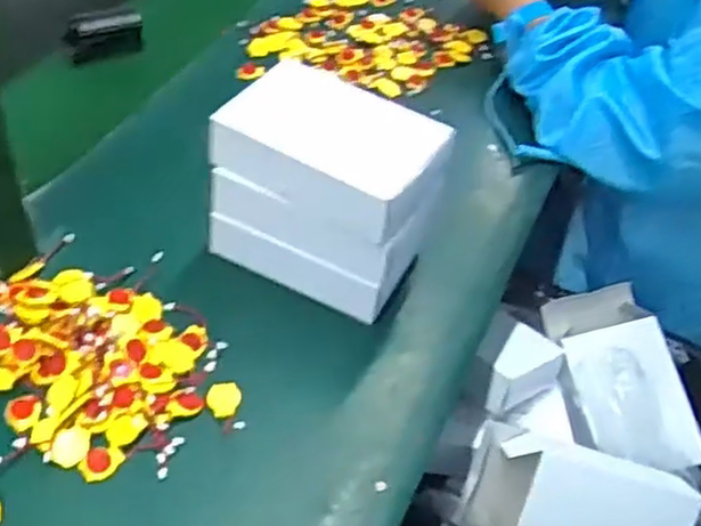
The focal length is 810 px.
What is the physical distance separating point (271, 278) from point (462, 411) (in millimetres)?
221

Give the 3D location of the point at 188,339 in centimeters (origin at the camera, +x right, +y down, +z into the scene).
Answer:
(-11.1, 5.2, 54.5)

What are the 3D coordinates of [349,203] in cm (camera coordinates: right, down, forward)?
(-0.1, -3.7, 51.0)

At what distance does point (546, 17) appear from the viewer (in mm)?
800

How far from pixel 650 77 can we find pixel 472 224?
0.216 meters

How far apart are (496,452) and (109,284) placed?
1.114 feet

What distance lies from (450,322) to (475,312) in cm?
2.2

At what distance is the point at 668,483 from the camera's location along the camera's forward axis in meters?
0.671

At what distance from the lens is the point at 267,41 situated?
82.1 centimetres

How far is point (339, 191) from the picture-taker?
509mm

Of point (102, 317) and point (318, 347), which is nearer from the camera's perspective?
point (102, 317)

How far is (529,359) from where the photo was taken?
0.720m

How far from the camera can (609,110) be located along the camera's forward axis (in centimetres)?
72.7

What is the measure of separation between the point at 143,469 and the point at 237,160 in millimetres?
208

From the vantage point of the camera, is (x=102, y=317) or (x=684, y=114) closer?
(x=102, y=317)

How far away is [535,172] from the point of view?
0.728 meters

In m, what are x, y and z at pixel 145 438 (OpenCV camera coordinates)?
(-0.125, 0.107, 0.487)

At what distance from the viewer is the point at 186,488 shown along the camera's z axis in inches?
18.67

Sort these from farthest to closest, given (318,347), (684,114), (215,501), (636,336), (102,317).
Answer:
(636,336), (684,114), (318,347), (102,317), (215,501)

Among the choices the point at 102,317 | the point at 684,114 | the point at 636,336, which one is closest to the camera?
the point at 102,317

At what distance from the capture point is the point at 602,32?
76.3 cm

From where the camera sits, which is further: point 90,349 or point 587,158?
point 587,158

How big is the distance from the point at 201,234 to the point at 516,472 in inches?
12.40
